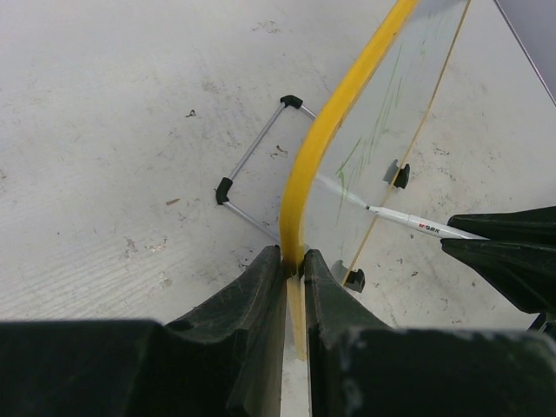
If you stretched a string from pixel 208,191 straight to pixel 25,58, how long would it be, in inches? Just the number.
7.3
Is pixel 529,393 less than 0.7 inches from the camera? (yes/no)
No.
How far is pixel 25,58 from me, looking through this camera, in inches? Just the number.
13.1
